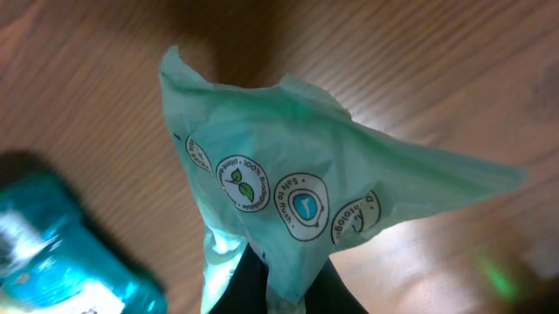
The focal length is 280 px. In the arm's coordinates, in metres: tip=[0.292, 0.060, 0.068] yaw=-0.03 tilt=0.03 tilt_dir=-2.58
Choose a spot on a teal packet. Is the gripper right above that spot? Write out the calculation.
Teal packet: at (306, 181)
Spot straight below the gripper: (280, 155)
Offset right in the image ≈ 0.008 m
Offset up in the image ≈ 0.035 m (measured in the arm's xy plane; from this camera angle, the point appears below the landing spot)
Image right, in the arm's axes = (cos(yaw), sin(yaw)) = (cos(-0.03), sin(-0.03)) = (1.000, -0.030)
Image up, in the arm's axes = (-sin(yaw), cos(yaw)) = (0.030, 1.000)
Move = offset right · image right + offset up · image up = 0.008 · (1.000, -0.030) + 0.035 · (0.030, 1.000) = (0.009, 0.035) m
Target = tip + move = (0.292, 0.060) + (0.009, 0.035) = (0.301, 0.095) m
Distance to move = √(0.009² + 0.035²) = 0.036 m
Lined up (within 0.02 m)? 0.036 ≥ 0.02, so no
